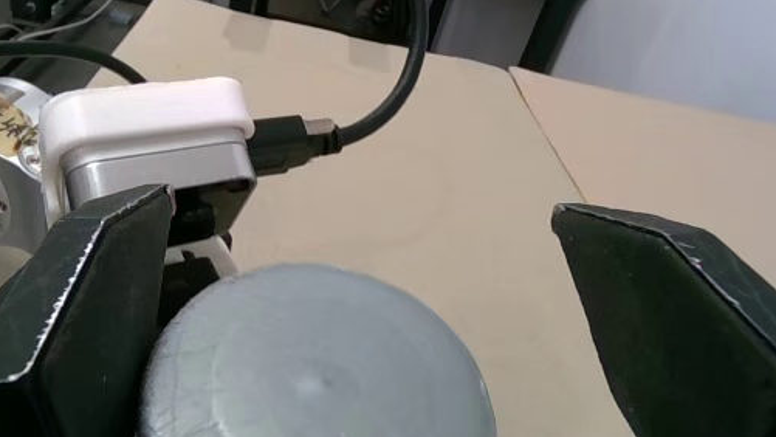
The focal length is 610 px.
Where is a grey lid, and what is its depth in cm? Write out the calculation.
Location: (316, 385)
Opposite edges: (153, 357), (493, 413)
Span in pixels = sqrt((493 - 153)**2 + (413 - 357)**2) = 345 px
True span ~ 4.4 cm
Distance = focal length * true span / span in pixels = 610 * 4.4 / 345 = 7.8 cm
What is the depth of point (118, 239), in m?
0.07
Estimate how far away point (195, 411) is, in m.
0.07
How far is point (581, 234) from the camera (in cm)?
9.3
